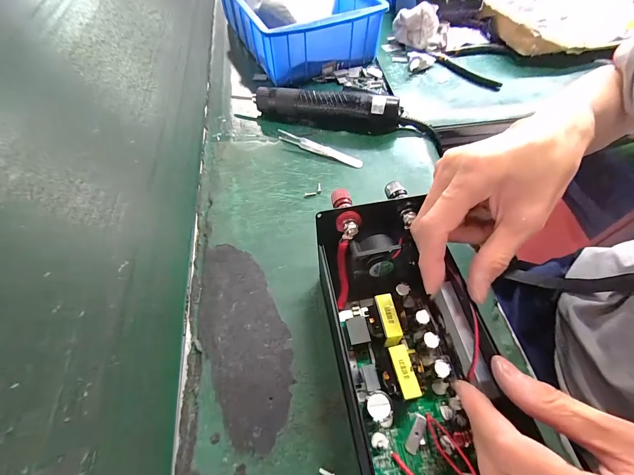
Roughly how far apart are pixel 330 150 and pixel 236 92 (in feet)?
0.663

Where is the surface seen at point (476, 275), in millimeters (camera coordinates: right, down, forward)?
(108, 26, 200)

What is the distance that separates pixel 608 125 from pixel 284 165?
1.122 feet

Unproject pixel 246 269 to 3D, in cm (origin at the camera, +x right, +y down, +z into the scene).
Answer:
(-7.0, 3.1, 29.4)

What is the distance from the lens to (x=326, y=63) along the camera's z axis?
0.467 m

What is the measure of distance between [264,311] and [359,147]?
24.3 centimetres

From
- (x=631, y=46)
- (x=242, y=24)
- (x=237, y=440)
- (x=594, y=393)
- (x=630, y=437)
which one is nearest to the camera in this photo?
(x=630, y=437)

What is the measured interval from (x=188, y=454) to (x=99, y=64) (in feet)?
2.040

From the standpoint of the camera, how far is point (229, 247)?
306 millimetres

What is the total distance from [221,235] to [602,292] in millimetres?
447

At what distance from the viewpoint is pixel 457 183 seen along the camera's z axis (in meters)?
0.182

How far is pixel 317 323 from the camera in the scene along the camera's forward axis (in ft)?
0.868

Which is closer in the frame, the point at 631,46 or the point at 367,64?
the point at 631,46

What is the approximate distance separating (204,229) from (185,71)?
0.395 meters

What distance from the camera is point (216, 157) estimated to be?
1.252 ft

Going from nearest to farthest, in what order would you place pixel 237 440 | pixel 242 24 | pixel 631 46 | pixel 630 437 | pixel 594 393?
pixel 630 437
pixel 237 440
pixel 631 46
pixel 594 393
pixel 242 24

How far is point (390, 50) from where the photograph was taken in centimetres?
50.9

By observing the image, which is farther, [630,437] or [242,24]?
[242,24]

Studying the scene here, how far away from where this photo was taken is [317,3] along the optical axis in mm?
930

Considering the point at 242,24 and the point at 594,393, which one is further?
the point at 242,24

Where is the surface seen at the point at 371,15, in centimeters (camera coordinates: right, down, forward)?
(7.8, -32.0, 42.5)

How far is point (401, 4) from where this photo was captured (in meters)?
0.586

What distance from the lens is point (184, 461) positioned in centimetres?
21.1
